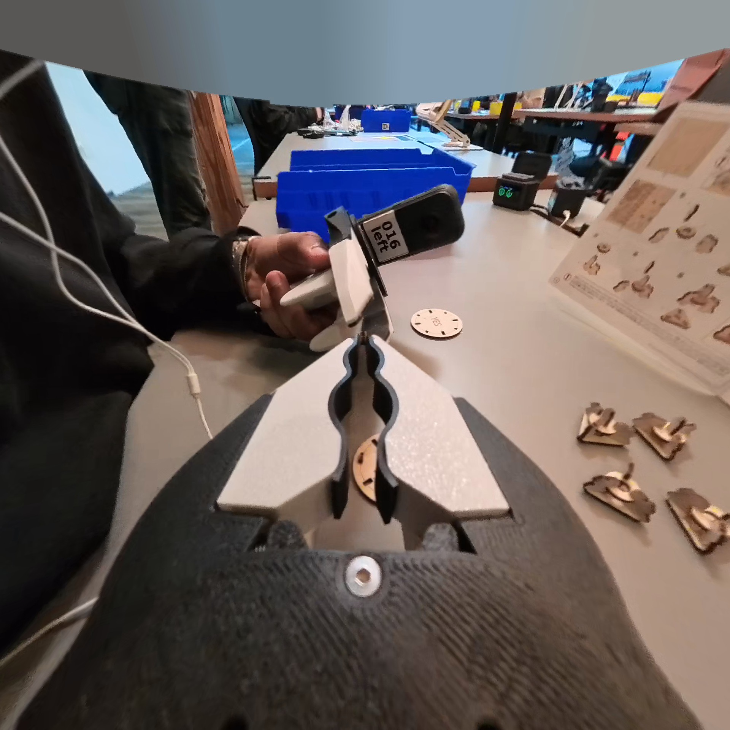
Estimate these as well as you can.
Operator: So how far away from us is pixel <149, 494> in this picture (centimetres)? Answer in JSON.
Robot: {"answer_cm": 18.6}
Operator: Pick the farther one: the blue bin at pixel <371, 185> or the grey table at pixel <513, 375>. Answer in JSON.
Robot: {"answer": "blue bin"}
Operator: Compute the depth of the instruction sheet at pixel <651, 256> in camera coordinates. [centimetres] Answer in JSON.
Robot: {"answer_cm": 27.5}
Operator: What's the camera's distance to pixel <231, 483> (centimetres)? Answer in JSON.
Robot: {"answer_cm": 6.9}
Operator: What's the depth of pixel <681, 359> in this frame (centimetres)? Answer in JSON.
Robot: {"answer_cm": 25.7}
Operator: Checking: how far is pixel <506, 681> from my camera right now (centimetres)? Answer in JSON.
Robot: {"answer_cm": 4.0}
